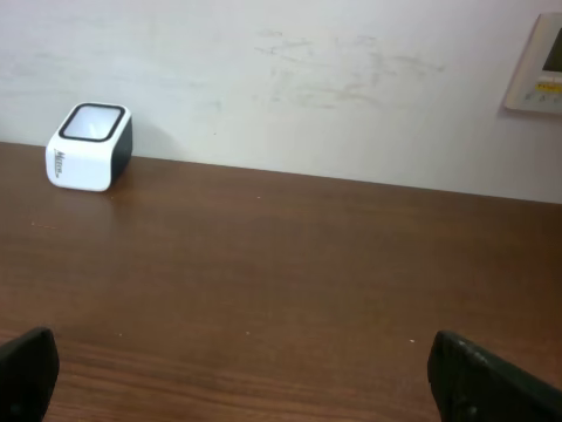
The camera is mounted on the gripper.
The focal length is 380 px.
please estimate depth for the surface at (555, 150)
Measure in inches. Depth: 24.6 inches.
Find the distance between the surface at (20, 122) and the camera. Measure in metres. That's 0.588 metres.
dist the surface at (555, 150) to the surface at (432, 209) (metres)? It's about 0.219 metres.
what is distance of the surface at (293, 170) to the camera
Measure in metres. Approximately 0.635 metres.
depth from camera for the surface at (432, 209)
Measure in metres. Somewhere near 0.587 metres.
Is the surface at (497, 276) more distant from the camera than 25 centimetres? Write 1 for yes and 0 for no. 1
